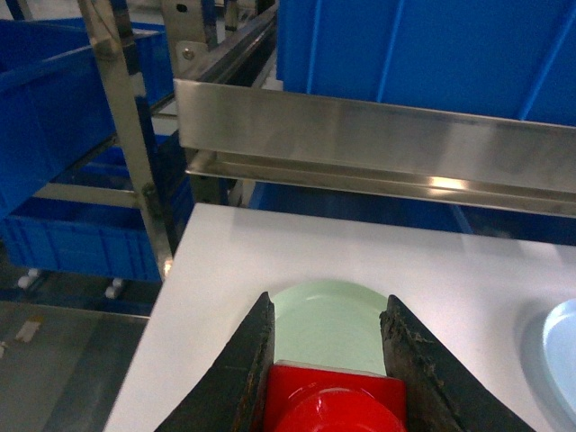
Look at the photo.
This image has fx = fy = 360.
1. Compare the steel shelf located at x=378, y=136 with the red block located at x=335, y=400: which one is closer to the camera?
The red block, it seems.
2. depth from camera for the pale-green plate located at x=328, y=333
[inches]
14.7 in.
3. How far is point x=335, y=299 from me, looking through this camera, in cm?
Point x=335, y=299 sits about 40.0 cm away.
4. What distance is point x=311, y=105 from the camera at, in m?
Somewhere near 0.341 m.
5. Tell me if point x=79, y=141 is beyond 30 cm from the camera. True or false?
true
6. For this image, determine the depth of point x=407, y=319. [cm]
The camera is 8.5 cm from point x=407, y=319.
